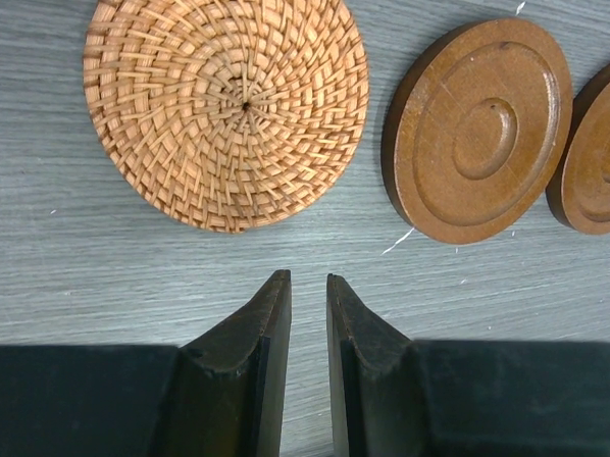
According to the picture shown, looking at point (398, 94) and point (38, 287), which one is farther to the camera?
point (398, 94)

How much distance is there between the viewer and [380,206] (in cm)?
19.8

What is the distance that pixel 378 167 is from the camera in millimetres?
190

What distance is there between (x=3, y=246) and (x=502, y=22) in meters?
0.218

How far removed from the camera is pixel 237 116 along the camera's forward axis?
15.2cm

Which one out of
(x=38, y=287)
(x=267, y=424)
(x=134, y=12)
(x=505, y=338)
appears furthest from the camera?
(x=505, y=338)

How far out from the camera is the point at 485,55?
176mm

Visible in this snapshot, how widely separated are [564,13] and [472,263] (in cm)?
13.7

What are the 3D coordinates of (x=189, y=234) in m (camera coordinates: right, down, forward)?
(-0.049, 0.002, 0.169)

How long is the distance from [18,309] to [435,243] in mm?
197

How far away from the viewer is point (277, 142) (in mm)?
161

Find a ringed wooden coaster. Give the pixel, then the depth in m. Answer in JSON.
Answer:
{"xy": [480, 131], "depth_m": 0.196}

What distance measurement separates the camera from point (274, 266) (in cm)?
19.0

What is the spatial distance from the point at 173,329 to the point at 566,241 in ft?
0.827

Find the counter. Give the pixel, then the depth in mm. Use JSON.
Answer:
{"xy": [108, 284], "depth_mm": 165}

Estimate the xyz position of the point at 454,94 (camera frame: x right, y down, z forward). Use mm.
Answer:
(67, -60, 178)

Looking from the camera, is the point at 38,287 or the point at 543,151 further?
the point at 543,151

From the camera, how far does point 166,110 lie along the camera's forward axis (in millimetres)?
142

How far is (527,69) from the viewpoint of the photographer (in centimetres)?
18.7
